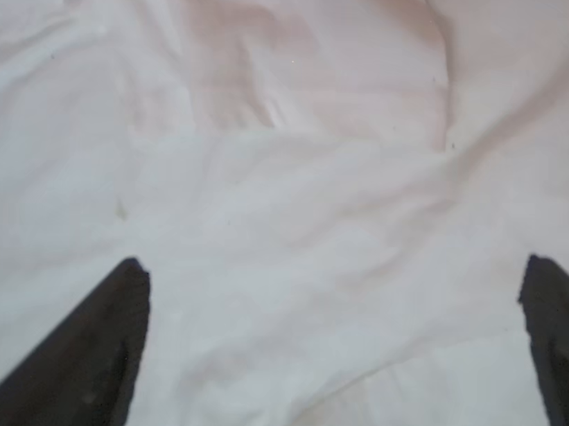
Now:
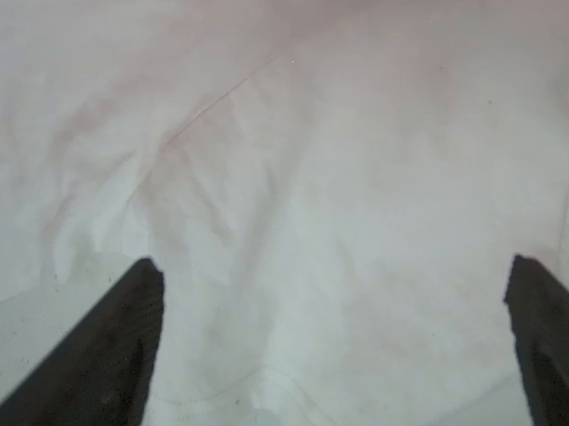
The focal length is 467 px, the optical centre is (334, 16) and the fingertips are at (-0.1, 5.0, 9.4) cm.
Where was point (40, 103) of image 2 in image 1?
[173, 339]
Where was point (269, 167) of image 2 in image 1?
out of view
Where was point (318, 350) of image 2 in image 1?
out of view
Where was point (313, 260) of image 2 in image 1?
out of view
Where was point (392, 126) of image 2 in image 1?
out of view
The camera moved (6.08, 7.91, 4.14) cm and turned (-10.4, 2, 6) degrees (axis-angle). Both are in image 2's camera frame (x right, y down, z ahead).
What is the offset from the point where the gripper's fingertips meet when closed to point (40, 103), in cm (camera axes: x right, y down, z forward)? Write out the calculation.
Same point in image 1: (173, 339)
Lens distortion: small
Without the rotation = (173, 339) rotated by (10.4, -2, -6) degrees = (199, 243)
Shift in x = 199 − 40 = 159 px
Pixels from centre = 199 − 334 = -135 px
Depth = (focal length × move right − pixels from centre × move ahead) ÷ shift = (467 × 6.08 − (-135) × 4.14) ÷ 159 = (2839.36 − (-558.9)) ÷ 159 = 3398.26 ÷ 159 = 21.4 cm
Right of the camera ≈ -13.4 cm
Down from the camera ≈ 3.7 cm
Offset = (right, down, depth) − fingertips = (-13.4, 3.7, 21.4) − (-0.1, 5.0, 9.4) = (-13.3, -1.3, 12.0) cm
Would the fingertips close on that exact spot? no
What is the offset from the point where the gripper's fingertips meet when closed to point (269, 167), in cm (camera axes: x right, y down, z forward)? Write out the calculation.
Same point in image 1: out of view, so can't triangulate
Depth ≈ 18.7 cm
Right of the camera ≈ -2.6 cm
Down from the camera ≈ 5.6 cm
Offset = (right, down, depth) − fingertips = (-2.6, 5.6, 18.7) − (-0.1, 5.0, 9.4) = (-2.5, 0.6, 9.3) cm
Would the fingertips close on that exact spot? no
